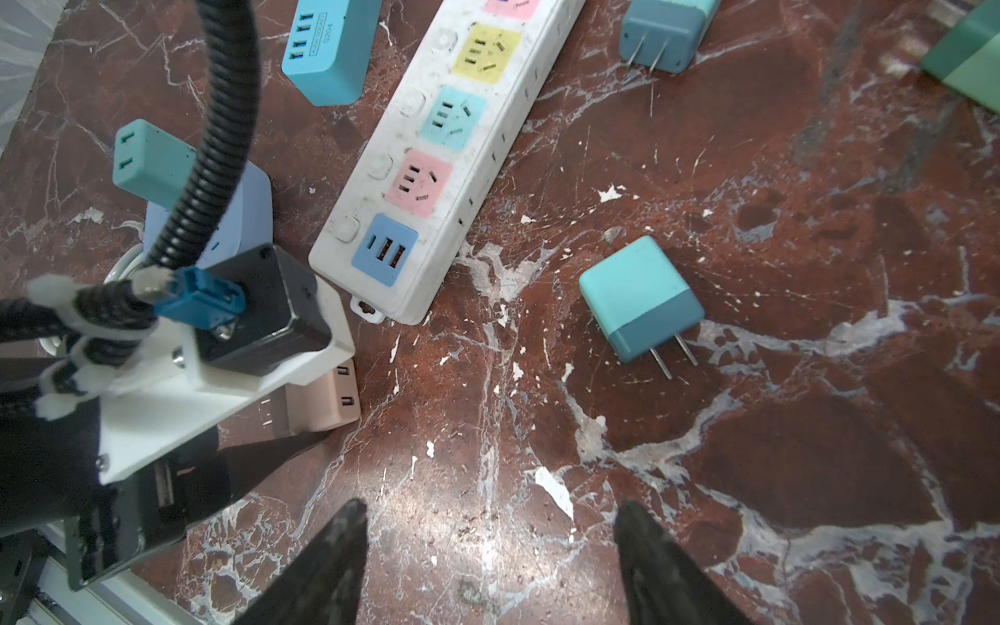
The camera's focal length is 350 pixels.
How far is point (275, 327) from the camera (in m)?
0.11
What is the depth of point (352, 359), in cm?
23.2
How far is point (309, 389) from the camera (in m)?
0.21
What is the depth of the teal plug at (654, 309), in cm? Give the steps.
Real span ≈ 4.4 cm
Opposite edges: (606, 338), (690, 288)
Span in pixels = √((690 - 606)² + (338 - 288)²) = 98 px
Distance = focal length × real span / span in pixels = 350 × 4.4 / 98 = 15.7 cm
